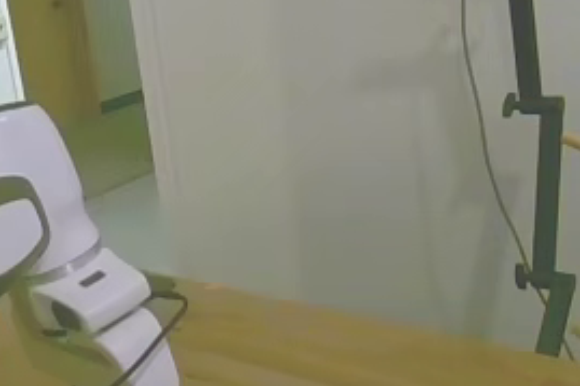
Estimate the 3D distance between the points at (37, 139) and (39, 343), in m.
0.214
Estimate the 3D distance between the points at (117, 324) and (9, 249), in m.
0.106
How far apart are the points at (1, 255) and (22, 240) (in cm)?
2.1
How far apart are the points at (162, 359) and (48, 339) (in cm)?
13.8
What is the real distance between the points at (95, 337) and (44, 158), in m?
0.142
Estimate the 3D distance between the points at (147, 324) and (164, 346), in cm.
2.2
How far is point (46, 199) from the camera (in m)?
0.652
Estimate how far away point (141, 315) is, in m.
0.659
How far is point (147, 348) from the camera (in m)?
0.650
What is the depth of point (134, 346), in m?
0.645
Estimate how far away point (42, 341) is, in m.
0.757
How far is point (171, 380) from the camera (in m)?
0.660
